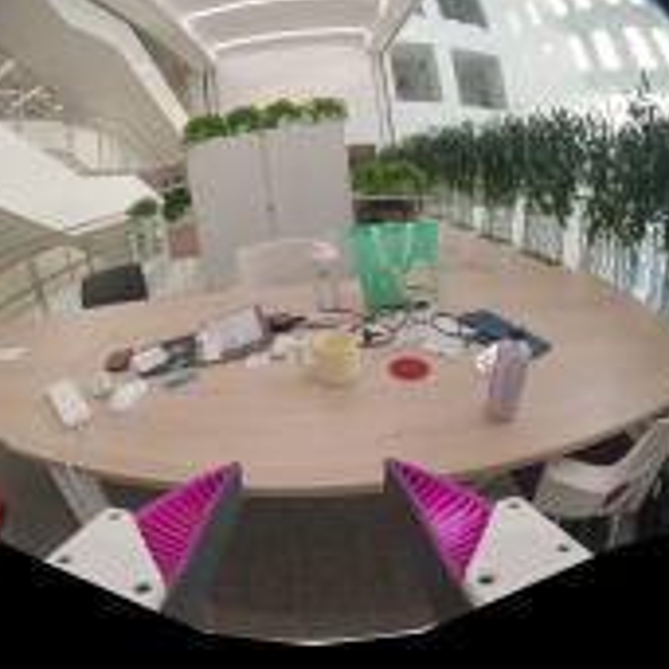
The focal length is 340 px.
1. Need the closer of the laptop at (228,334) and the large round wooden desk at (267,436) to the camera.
The large round wooden desk.
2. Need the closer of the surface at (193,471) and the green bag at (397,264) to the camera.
The surface at (193,471).
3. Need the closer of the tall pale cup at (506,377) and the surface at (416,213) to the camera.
The tall pale cup at (506,377).
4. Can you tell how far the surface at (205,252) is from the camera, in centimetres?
Roughly 329.8 centimetres.
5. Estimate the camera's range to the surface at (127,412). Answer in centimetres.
Roughly 64.5 centimetres.
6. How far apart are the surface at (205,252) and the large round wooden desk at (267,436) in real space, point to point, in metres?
Roughly 3.153 metres.
